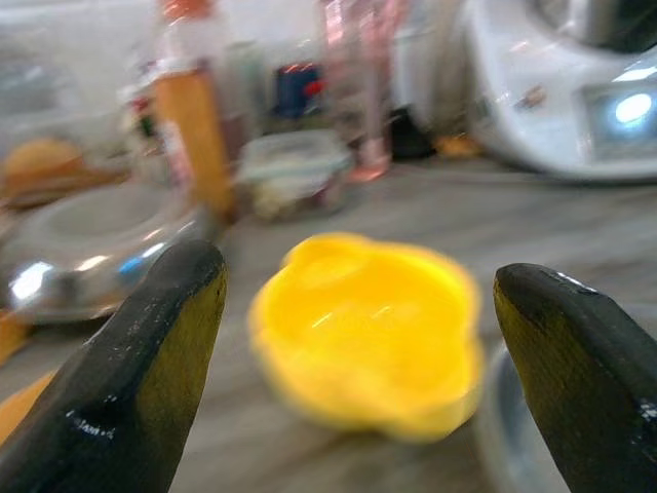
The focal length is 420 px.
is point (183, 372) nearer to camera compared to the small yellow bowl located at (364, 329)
yes
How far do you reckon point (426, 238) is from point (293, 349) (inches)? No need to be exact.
Best guess: 9 inches.
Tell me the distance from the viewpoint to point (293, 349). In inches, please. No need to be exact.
I'd say 7 inches.
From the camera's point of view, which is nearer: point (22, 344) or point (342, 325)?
Point (342, 325).
